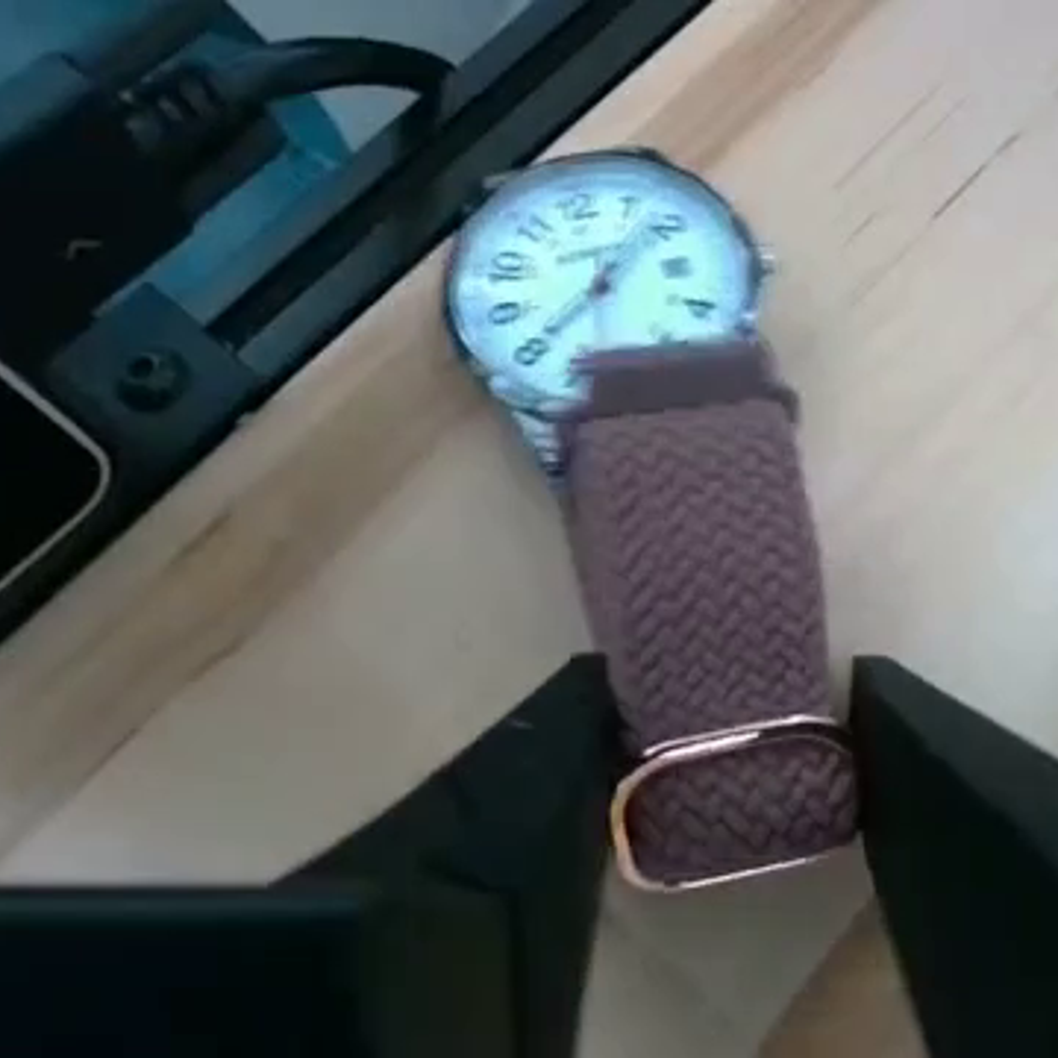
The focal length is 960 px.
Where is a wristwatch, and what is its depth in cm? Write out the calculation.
Position in the image: (612, 265)
Edge pixels: (565, 156), (787, 866)
Apparent span = sqrt((787 - 565)^2 + (866 - 156)^2) = 744 px
Real span: about 8.8 cm
Depth = focal length * real span / apparent span = 960 * 8.8 / 744 = 11.4 cm
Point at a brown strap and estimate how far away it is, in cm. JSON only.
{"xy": [695, 533], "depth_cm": 9.5}
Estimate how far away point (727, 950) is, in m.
0.102
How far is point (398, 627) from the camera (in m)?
0.116
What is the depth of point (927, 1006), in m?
0.083
